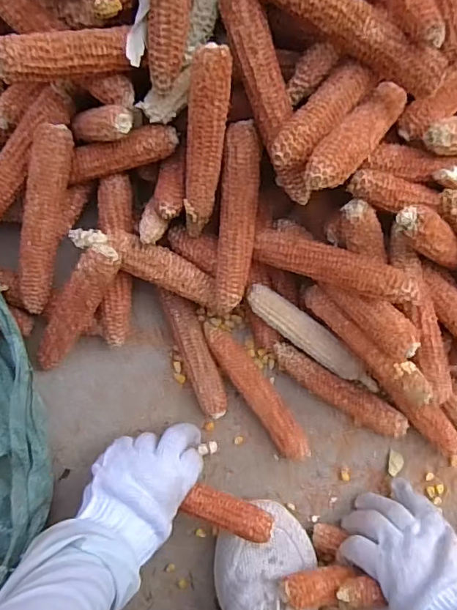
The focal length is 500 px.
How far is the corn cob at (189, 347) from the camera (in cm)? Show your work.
Edge pixels: (166, 291), (217, 419)
Physical size: about 14.2 cm
Size in pixels = sqrt((217 - 166)^2 + (419 - 291)^2) = 138 px
Distance = focal length * physical size / size in pixels = 500 * 14.2 / 138 = 51.4 cm
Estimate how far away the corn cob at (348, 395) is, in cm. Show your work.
Edge pixels: (273, 355), (406, 433)
Physical size: about 16.2 cm
Size in pixels = sqrt((406 - 273)^2 + (433 - 355)^2) = 154 px
Distance = focal length * physical size / size in pixels = 500 * 16.2 / 154 = 52.6 cm
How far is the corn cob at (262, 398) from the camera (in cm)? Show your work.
Edge pixels: (205, 321), (304, 459)
Physical size: about 17.7 cm
Size in pixels = sqrt((304 - 205)^2 + (459 - 321)^2) = 170 px
Distance = focal length * physical size / size in pixels = 500 * 17.7 / 170 = 52.1 cm
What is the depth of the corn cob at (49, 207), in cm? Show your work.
Edge pixels: (55, 124), (34, 313)
Physical size: about 17.5 cm
Size in pixels = sqrt((55 - 34)^2 + (313 - 124)^2) = 190 px
Distance = focal length * physical size / size in pixels = 500 * 17.5 / 190 = 46.1 cm
